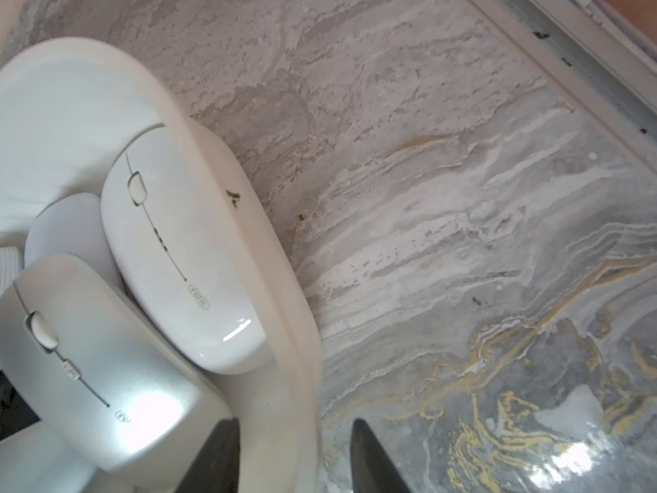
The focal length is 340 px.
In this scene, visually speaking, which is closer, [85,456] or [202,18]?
[85,456]

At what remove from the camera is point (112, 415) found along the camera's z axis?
128 millimetres

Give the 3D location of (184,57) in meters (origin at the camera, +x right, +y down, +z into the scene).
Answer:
(-0.070, -0.086, 0.158)

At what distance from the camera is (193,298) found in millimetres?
128

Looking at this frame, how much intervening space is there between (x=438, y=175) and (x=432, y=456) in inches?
4.35

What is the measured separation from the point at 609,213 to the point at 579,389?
62mm

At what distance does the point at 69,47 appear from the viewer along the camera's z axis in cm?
9.0

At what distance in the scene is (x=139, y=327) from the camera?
13.0cm

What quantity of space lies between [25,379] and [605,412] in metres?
0.22

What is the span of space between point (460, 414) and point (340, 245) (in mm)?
82

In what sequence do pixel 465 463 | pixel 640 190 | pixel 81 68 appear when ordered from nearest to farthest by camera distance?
pixel 81 68 < pixel 640 190 < pixel 465 463

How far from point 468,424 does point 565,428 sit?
1.33 inches

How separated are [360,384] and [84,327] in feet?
0.38

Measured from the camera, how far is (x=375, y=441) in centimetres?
8.4

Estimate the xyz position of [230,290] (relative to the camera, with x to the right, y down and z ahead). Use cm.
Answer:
(-3.8, 1.6, 12.6)

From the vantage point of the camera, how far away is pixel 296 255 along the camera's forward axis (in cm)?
15.5

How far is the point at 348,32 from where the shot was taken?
14.2cm

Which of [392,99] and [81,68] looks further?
[392,99]

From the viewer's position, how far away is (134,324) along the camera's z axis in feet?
0.42

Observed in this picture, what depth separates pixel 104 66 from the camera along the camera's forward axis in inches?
3.61

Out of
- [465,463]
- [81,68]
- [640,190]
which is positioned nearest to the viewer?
[81,68]

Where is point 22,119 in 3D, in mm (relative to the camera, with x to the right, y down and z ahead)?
(-109, -42, 110)
